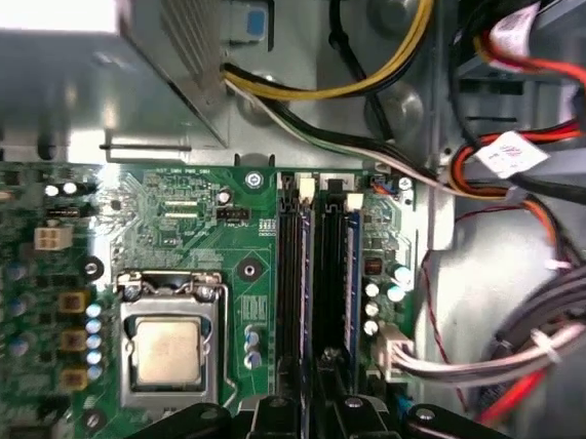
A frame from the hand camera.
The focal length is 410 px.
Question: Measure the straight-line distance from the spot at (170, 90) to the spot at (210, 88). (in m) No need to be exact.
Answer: 0.06

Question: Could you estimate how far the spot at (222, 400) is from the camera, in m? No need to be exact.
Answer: 0.20

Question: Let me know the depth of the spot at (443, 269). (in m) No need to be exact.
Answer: 0.22

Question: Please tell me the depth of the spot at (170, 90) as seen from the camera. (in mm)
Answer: 82

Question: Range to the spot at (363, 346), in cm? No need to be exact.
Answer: 19

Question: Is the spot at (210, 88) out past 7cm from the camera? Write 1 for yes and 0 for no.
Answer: 1

